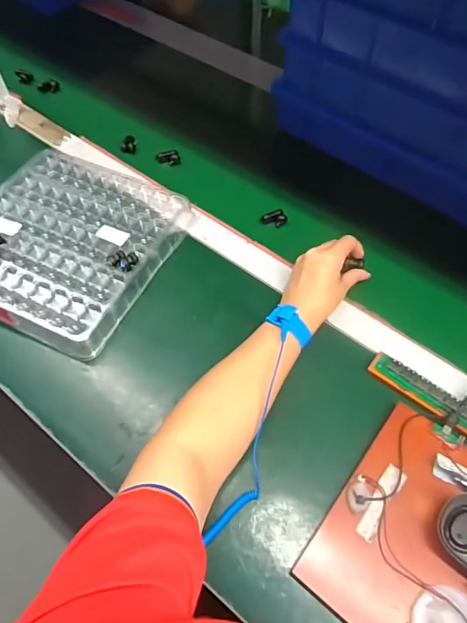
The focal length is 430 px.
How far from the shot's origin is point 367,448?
0.44 m

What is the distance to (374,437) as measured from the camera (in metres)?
0.45

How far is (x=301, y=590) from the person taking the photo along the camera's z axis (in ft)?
1.26

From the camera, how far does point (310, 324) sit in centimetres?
49.6

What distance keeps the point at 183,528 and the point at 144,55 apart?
1.17 metres

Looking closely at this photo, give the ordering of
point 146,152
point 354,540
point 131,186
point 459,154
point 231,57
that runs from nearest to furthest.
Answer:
point 354,540
point 459,154
point 131,186
point 146,152
point 231,57

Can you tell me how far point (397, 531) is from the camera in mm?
393

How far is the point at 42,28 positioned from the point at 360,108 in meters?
0.79

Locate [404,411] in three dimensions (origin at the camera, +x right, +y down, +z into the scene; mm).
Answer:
(181, 106, 450)

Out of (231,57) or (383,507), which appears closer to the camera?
(383,507)

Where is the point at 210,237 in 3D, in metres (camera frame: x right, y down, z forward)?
(-0.031, -0.102, 0.608)

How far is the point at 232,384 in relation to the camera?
0.42m

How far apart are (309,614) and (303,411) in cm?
18.8

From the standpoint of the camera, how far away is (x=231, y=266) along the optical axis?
0.58 metres

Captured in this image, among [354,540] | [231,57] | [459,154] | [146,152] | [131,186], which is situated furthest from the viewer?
[231,57]

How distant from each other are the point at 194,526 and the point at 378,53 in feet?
1.83

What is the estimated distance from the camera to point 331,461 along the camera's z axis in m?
0.45

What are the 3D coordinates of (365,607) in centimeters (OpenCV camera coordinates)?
(11.5, 25.5, 36.9)

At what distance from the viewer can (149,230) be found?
1.923ft

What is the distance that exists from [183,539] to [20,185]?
0.54 meters

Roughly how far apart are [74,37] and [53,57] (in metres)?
0.07

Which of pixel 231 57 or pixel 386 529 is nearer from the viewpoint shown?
pixel 386 529

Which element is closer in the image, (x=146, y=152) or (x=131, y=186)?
(x=131, y=186)
